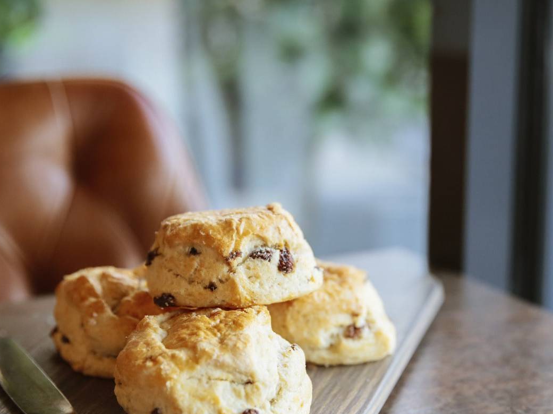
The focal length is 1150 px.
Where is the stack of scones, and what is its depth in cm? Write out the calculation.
Location: (220, 328)
Edge pixels: (54, 342), (383, 312)
Span in the image = sqrt((383 - 54)**2 + (342 - 312)**2) = 330 px
True span ~ 13.7 cm
Distance from the camera = focal length * true span / span in the image = 1150 * 13.7 / 330 = 47.7 cm
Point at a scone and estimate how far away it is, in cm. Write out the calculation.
Location: (213, 380)
Edge pixels: (116, 367), (312, 394)
Span in the image = sqrt((312 - 116)**2 + (394 - 367)**2) = 198 px
True span ~ 7.5 cm
Distance from the camera = focal length * true span / span in the image = 1150 * 7.5 / 198 = 43.6 cm
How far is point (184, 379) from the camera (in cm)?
43.1
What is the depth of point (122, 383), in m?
0.446
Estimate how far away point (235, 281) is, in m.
0.469
